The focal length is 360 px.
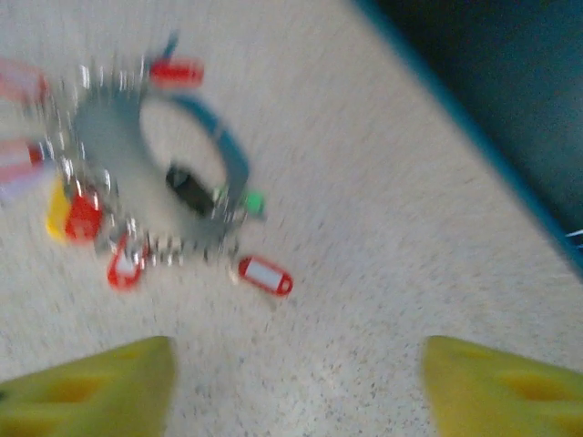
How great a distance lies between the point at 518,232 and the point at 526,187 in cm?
7.2

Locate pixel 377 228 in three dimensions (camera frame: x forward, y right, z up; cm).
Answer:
(34.5, 8.2, -0.6)

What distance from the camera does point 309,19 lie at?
403mm

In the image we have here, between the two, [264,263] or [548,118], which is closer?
[264,263]

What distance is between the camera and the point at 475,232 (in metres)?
0.38

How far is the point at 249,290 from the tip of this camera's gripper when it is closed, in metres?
0.20

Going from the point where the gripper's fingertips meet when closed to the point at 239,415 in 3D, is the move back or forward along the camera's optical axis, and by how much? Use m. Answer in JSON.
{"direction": "forward", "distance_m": 0.167}

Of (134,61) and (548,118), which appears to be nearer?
(134,61)

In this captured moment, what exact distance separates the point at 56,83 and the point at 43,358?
217 mm

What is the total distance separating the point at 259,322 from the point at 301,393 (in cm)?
6.4

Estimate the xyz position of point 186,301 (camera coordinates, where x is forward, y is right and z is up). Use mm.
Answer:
(273, -82, -61)

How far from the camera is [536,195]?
0.43 metres

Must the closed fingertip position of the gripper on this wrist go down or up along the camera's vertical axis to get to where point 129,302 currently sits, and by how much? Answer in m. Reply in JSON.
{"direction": "down", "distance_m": 0.025}

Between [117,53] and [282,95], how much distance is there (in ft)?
0.51

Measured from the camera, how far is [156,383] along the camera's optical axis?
83 millimetres

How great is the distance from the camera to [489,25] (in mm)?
370

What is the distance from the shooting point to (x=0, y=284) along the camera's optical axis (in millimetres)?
241

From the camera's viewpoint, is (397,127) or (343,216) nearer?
(343,216)

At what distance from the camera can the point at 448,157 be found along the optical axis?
0.40 meters

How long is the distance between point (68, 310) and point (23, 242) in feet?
0.20

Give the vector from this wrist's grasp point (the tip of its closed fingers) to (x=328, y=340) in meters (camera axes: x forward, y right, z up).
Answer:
(0.204, 0.028, -0.064)

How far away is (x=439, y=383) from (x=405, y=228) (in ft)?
0.93

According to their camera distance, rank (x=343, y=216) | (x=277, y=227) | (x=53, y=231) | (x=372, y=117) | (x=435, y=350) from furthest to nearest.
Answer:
1. (x=372, y=117)
2. (x=343, y=216)
3. (x=277, y=227)
4. (x=53, y=231)
5. (x=435, y=350)

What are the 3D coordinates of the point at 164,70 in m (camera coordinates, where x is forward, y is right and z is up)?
(0.327, -0.119, 0.140)

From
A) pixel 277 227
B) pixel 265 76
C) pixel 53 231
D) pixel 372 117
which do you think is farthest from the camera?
pixel 372 117

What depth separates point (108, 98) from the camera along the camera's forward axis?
0.995 feet

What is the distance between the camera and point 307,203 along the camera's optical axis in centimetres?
33.0
